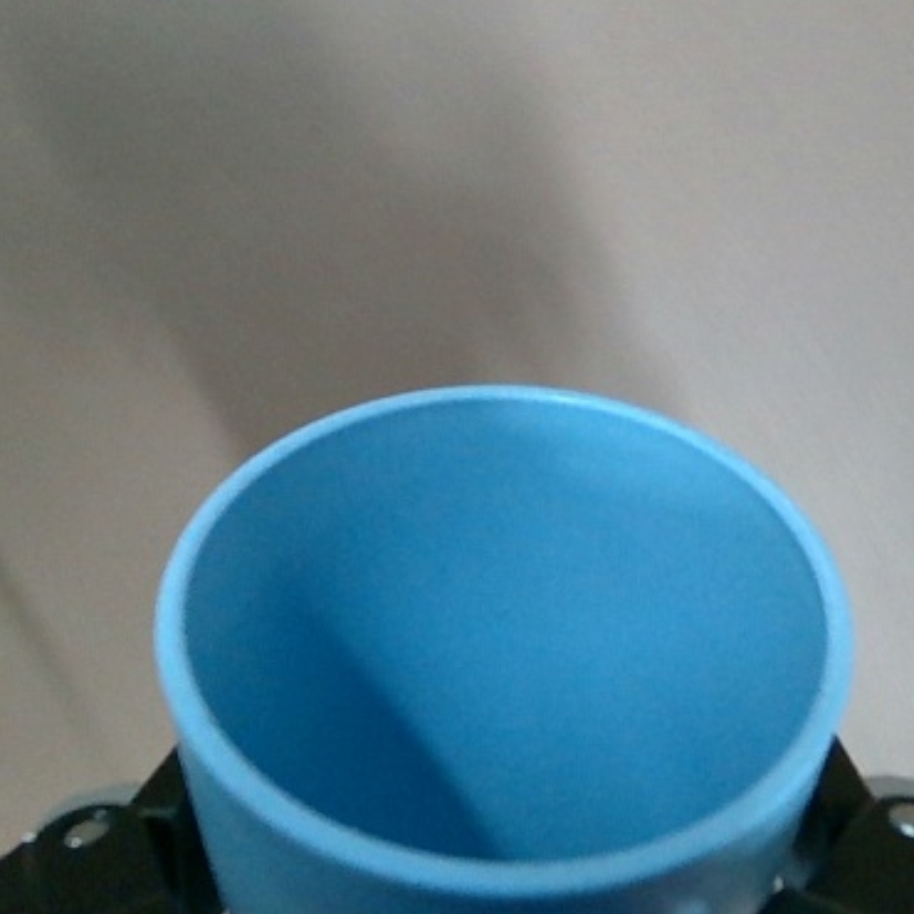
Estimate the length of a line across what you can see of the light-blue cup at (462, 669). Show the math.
Physical span ≈ 7.6 cm
Edge pixels: (159, 669), (848, 669)
Apparent span = 848 − 159 = 689 px
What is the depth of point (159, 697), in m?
0.26
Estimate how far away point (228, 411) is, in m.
0.26
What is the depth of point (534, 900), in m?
0.09
